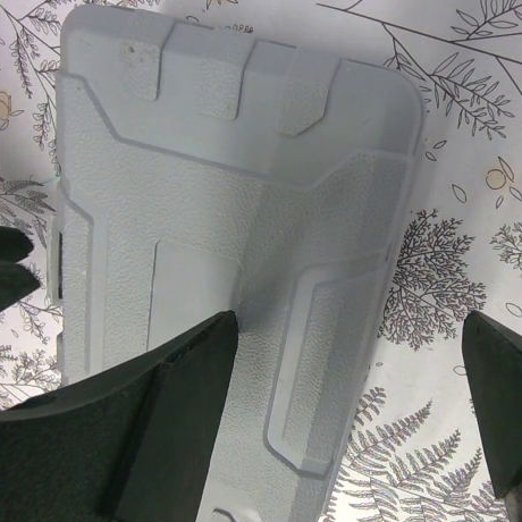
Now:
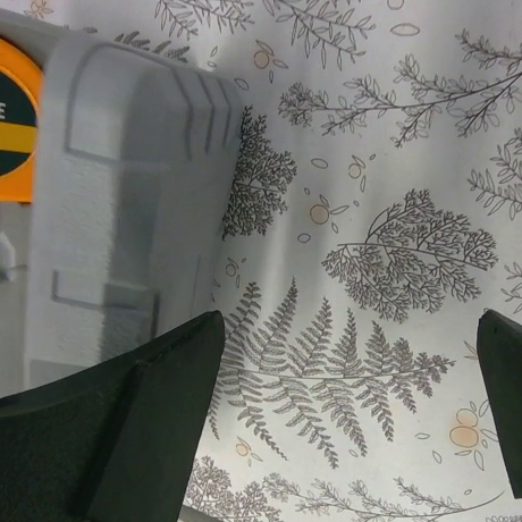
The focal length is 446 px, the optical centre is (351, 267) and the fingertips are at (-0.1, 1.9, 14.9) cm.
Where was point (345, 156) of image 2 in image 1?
out of view
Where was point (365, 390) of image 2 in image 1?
[461, 520]
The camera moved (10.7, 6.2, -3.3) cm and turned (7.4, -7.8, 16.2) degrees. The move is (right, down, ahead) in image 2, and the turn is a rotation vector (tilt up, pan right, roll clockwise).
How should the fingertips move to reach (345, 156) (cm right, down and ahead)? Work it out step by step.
Match in image 1: out of view, so can't triangulate
Depth by eye ≈ 19.1 cm
Right of the camera = (x − centre x) × depth ÷ focal length = (345 − 351) × 19.1 ÷ 446 = -0.3 cm
Down from the camera = (y − centre y) × depth ÷ focal length = (156 − 267) × 19.1 ÷ 446 = -4.8 cm
Offset = (right, down, depth) − fingertips = (-0.3, -4.8, 19.1) − (-0.1, 1.9, 14.9) = (-0.2, -6.7, 4.2) cm
If I closed now, would that point be between the fingertips? no
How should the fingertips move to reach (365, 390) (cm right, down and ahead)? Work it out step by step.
Match in image 1: (461, 520)
Lens distortion: small
Corrected for the turn = (461, 520) rotated by (-7.4, 7.8, -16.2) degrees = (627, 562)
Shift in x = 627 − 365 = 262 px
Pixels from centre = 627 − 351 = 276 px
Depth = (focal length × move right − pixels from centre × move ahead) ÷ shift = (446 × 10.7 − 276 × (-3.3)) ÷ 262 = (4772.2 − (-910.8)) ÷ 262 = 5683 ÷ 262 = 21.7 cm
Right of the camera = (x − centre x) × depth ÷ focal length = (365 − 351) × 21.7 ÷ 446 = 0.7 cm
Down from the camera = (y − centre y) × depth ÷ focal length = (390 − 267) × 21.7 ÷ 446 = 6.0 cm
Offset = (right, down, depth) − fingertips = (0.7, 6.0, 21.7) − (-0.1, 1.9, 14.9) = (0.8, 4.1, 6.8) cm
If I closed now, would that point be between the fingertips? no
